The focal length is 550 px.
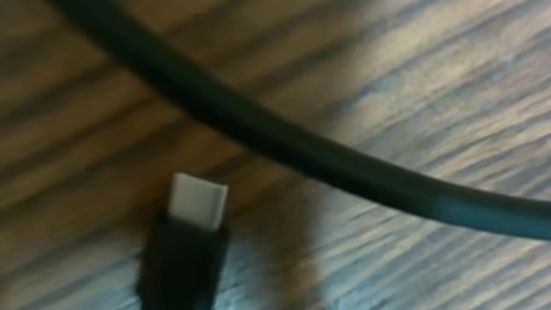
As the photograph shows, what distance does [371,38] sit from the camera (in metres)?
0.09

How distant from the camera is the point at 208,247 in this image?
3.48 inches

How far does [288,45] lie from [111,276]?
0.155 feet

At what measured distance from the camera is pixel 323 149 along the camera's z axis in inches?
3.58

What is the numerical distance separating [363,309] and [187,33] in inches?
2.34

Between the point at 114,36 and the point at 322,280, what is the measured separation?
55 millimetres

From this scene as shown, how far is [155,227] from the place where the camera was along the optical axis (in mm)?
88

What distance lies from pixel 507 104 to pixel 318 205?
0.04 m

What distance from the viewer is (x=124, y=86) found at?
0.264 ft

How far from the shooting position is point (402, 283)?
0.344 feet

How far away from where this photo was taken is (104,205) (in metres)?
0.09

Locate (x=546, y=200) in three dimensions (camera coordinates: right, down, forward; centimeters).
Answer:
(4.8, 0.9, 10.7)

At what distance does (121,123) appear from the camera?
0.08 m

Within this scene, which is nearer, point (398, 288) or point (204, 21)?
point (204, 21)

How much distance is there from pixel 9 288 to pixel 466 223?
8.0 cm

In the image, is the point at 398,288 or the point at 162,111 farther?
the point at 398,288

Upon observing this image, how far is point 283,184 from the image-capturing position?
0.303ft

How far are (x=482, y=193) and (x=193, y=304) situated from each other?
0.05 meters

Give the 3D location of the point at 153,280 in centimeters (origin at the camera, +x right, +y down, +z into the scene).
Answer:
(-2.0, 2.1, 8.9)

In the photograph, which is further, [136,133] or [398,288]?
[398,288]

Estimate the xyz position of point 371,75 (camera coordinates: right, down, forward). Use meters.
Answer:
(0.014, -0.012, 0.091)
